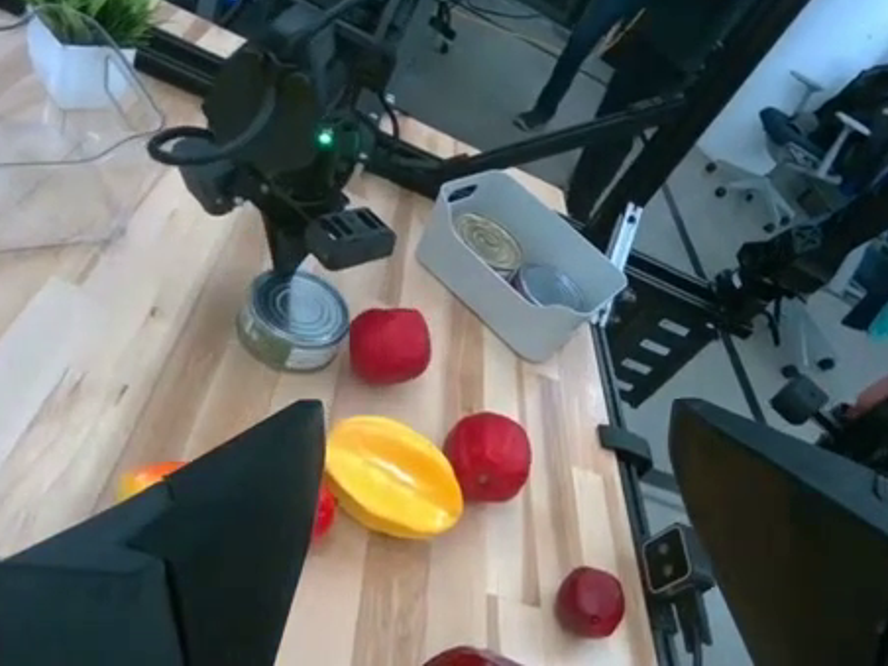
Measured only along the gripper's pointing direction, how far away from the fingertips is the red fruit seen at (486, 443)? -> 30.3 cm
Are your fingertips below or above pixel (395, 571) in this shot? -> above
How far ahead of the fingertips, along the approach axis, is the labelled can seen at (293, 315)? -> 36.1 cm
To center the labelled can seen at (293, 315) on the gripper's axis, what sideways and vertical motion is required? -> left 12.9 cm and down 10.8 cm
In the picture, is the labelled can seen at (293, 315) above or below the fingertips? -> above
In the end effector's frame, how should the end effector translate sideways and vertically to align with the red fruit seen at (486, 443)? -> right 1.6 cm and down 18.5 cm
